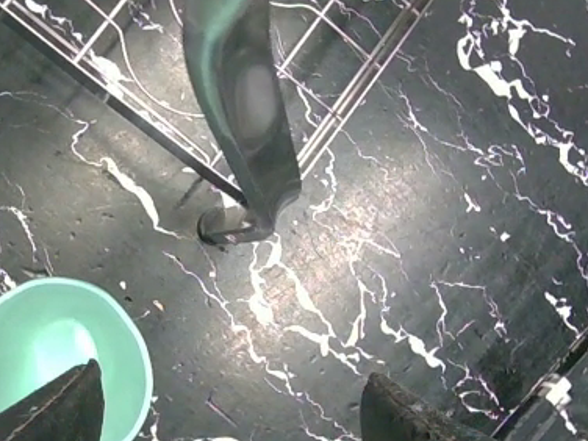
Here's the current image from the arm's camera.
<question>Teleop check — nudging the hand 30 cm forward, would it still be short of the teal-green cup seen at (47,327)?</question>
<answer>No</answer>
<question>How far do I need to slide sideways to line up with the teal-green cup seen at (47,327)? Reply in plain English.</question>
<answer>Should be 10.5 cm to the left.</answer>
